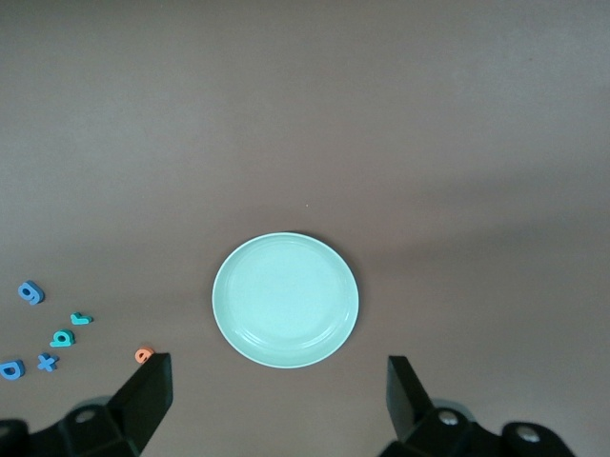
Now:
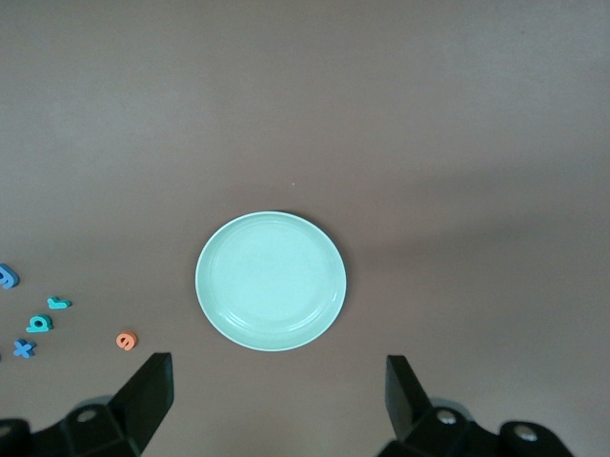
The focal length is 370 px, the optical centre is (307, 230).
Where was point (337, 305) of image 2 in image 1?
[350, 322]
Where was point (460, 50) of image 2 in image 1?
[469, 77]
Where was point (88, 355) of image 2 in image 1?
[107, 370]
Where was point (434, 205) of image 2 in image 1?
[445, 225]
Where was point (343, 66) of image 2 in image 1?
[355, 92]
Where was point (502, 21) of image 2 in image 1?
[510, 48]
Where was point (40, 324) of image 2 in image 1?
[63, 339]
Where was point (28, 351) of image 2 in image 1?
[51, 365]
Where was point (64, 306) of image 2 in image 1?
[86, 321]
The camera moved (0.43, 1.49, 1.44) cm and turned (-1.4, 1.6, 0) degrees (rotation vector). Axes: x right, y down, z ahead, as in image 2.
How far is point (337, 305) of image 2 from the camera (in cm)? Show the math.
Same point in image 1: (350, 322)
Lens distortion: small
With the camera's turn undone = (350, 322) rotated by (1.4, -1.6, 0) degrees = (339, 312)
Disparity in y = 312 − 305 = 7 px, too small to triangulate
Estimated depth ≈ 49.5 cm
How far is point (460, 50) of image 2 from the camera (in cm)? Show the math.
Same point in image 1: (469, 77)
Lens distortion: small
With the camera's turn undone = (469, 77) rotated by (1.4, -1.6, 0) degrees = (458, 68)
Disparity in y = 68 − 50 = 18 px
Pixels from centre = 68 − 230 = -162 px
Depth = (focal length × move down − pixels from centre × move ahead) ÷ disparity = (370 × 1.49 − (-162) × 1.44) ÷ 18 = (551.3 − (-233.28)) ÷ 18 = 784.58 ÷ 18 = 43.6 cm
